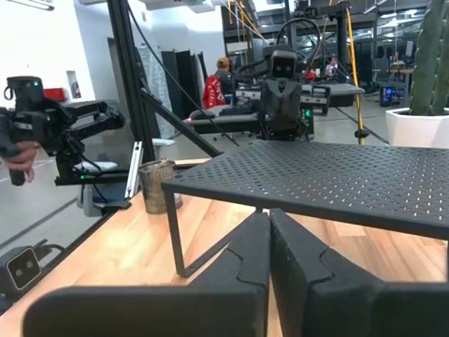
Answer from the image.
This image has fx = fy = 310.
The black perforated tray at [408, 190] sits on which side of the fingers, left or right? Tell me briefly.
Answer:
right
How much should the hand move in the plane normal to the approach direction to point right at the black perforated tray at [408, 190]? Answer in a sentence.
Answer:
Go 139 millimeters to the right and 56 millimeters down.
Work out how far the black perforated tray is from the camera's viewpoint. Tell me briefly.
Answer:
Roughly 271 millimeters.
